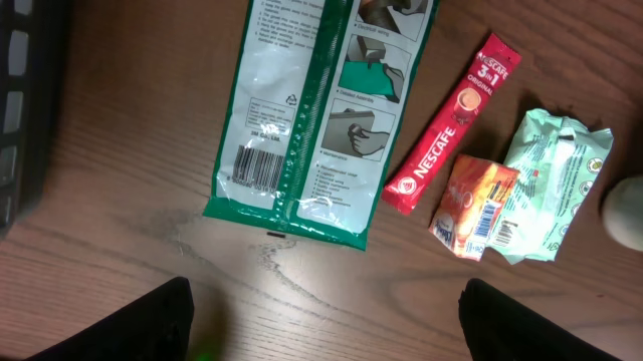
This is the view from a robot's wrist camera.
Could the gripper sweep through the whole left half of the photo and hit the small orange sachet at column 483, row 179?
no

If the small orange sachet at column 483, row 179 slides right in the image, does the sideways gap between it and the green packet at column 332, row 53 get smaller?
no

